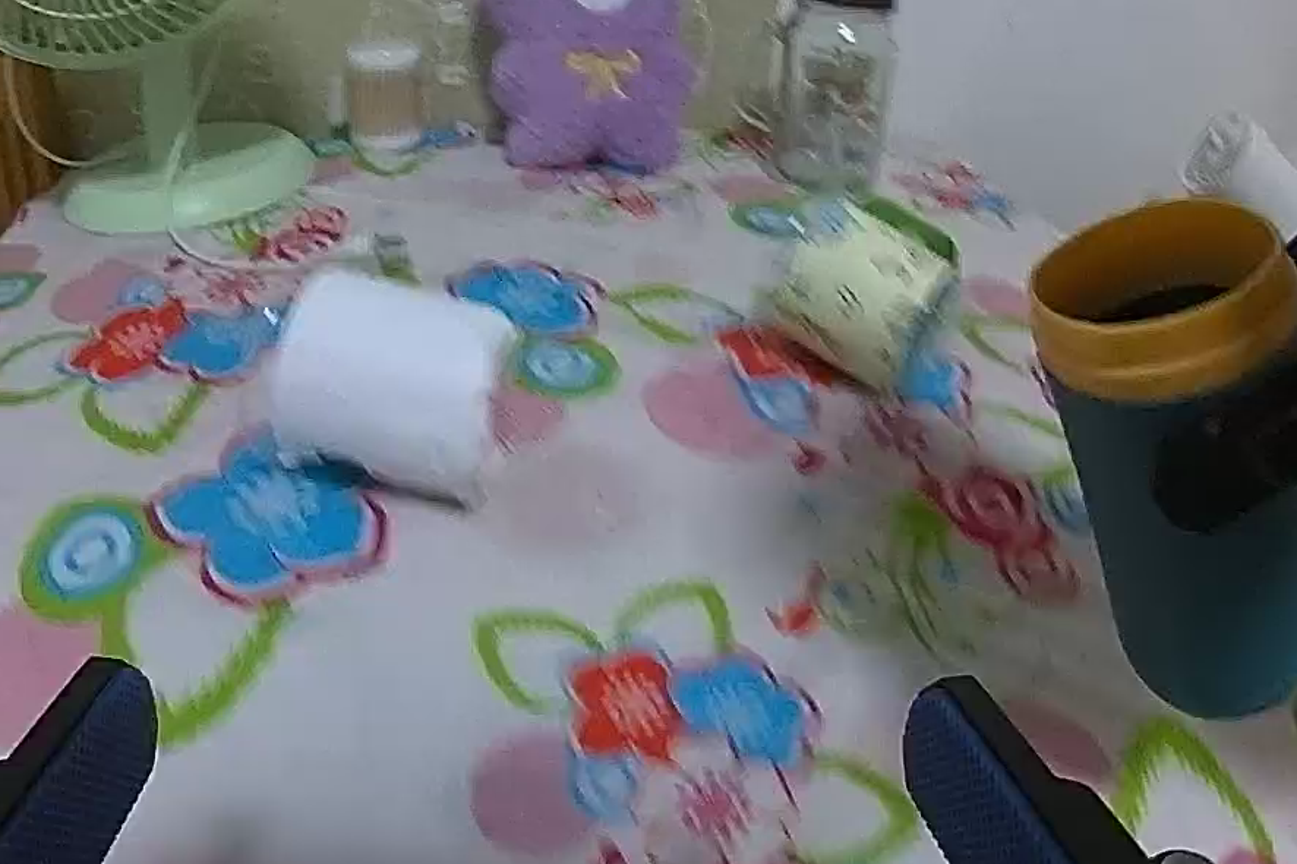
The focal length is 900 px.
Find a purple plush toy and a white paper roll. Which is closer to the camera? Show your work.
Purple plush toy: at (592, 72), depth ≈ 55.0 cm
White paper roll: at (381, 375), depth ≈ 27.5 cm
Compare the depths: 27.5 < 55.0
Closer: white paper roll
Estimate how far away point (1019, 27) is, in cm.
66.1
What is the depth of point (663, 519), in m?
0.298
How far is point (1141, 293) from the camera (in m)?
0.170
